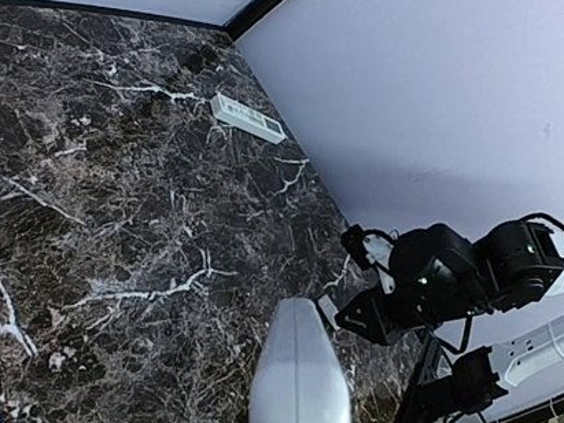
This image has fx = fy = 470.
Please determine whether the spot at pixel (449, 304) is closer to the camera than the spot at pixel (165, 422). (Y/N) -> N
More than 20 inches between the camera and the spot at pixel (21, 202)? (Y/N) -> N
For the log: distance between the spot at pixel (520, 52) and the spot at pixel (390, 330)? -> 21.2 inches
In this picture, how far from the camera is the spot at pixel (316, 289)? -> 25.7 inches
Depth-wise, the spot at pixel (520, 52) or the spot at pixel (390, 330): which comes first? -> the spot at pixel (390, 330)
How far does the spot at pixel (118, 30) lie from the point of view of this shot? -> 23.0 inches
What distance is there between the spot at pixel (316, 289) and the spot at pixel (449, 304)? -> 8.8 inches
